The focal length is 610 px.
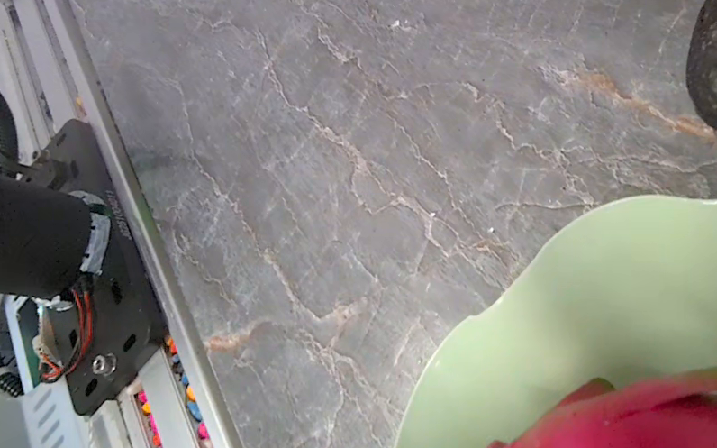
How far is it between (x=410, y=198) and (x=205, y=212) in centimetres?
15.1

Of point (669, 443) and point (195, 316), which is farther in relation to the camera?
point (195, 316)

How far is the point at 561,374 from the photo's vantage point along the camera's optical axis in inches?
7.85

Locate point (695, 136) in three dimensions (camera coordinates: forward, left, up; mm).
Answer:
(224, -139, 34)

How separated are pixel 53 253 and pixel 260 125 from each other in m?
0.138

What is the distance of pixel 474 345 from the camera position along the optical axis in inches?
7.92

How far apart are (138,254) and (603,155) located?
0.306 meters

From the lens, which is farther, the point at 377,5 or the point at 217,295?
the point at 217,295

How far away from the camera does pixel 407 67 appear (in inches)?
13.08

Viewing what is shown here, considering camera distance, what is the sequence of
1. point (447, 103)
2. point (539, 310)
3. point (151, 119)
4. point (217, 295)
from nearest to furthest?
point (539, 310) < point (447, 103) < point (217, 295) < point (151, 119)

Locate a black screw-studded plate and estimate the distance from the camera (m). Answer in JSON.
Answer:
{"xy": [99, 341], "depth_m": 0.424}

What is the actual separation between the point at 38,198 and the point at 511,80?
290 mm

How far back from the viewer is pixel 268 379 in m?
0.343

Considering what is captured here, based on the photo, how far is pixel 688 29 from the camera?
0.235 m

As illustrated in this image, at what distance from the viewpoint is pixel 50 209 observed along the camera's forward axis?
0.421 metres

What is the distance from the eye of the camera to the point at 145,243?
43.3 cm

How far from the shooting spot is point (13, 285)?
1.376ft

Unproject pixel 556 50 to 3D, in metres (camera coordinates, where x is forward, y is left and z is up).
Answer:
(0.275, -0.095, 0.079)
